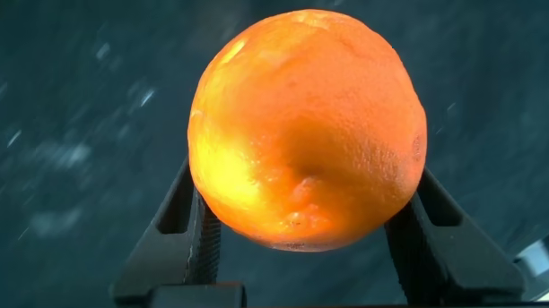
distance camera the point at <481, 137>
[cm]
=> roughly 28.8 cm
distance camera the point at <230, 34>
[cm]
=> roughly 18.7 cm
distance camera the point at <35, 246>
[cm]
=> roughly 18.8 cm
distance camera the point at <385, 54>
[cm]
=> roughly 7.6 cm
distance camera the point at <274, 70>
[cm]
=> roughly 6.4 cm
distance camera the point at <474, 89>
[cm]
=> roughly 26.7 cm
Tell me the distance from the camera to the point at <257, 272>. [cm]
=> roughly 25.2 cm
